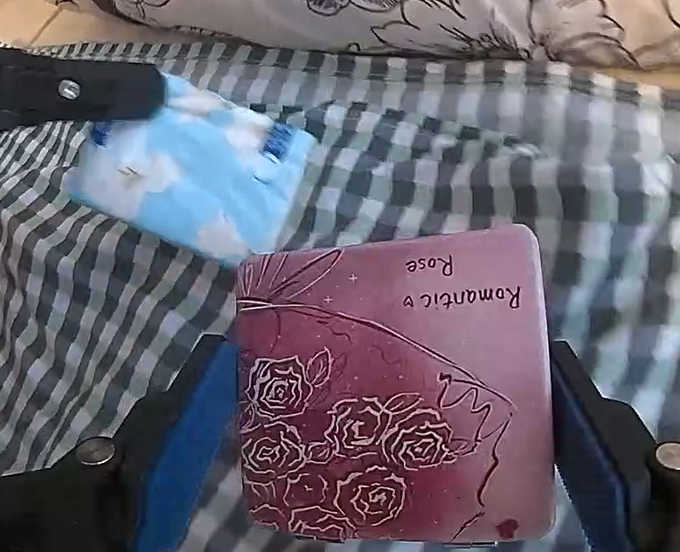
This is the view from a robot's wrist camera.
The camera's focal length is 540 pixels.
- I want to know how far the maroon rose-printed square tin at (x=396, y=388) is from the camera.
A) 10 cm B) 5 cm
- A
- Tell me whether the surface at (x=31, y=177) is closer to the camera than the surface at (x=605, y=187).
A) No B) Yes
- A
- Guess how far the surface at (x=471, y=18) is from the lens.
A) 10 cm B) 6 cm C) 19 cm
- C
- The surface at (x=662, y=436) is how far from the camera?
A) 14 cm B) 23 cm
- A
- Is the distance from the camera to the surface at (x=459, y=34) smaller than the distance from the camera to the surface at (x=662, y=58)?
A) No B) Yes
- A
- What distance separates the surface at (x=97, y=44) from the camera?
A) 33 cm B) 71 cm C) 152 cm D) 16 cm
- A
